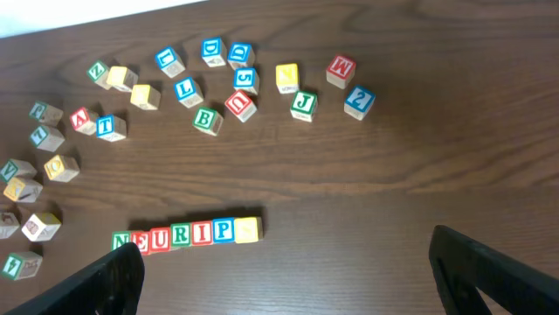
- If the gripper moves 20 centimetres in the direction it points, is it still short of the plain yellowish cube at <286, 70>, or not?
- yep
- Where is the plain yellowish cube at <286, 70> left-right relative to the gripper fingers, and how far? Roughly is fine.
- 1 centimetre to the right
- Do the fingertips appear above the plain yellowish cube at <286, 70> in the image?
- nope
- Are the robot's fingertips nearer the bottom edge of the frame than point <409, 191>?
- yep
